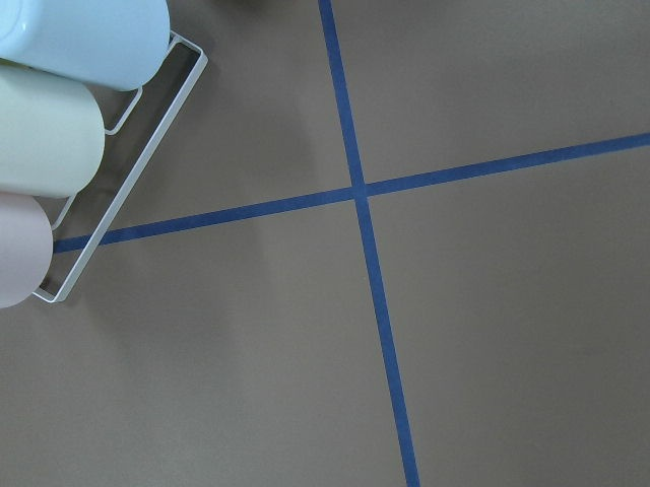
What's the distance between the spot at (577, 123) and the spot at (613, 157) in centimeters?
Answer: 3.9 cm
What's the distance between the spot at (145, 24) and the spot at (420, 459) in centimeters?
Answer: 35.0 cm
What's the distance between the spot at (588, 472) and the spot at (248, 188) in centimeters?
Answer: 34.0 cm
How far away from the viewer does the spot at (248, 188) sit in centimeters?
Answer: 36.9 cm
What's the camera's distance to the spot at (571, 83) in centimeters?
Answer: 36.6 cm
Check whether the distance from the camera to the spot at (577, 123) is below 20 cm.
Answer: Nope
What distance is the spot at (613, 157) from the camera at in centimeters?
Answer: 36.4 cm
